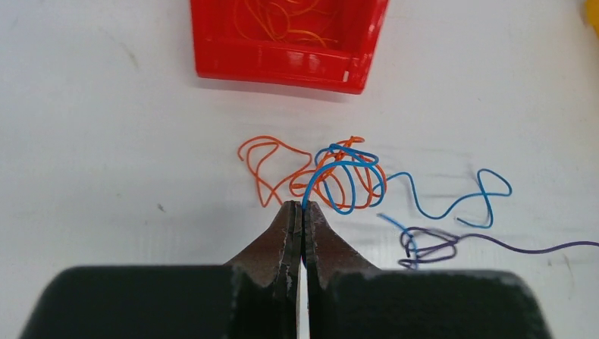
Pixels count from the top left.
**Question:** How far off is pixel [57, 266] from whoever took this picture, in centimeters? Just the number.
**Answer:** 22.1

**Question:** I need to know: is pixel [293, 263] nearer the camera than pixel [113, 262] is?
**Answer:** Yes.

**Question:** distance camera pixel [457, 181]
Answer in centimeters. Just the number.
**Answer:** 26.6

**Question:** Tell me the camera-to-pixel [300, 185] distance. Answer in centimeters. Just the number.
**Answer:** 25.1

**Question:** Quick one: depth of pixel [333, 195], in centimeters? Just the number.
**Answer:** 25.3

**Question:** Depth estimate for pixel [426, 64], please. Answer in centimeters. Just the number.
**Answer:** 28.8

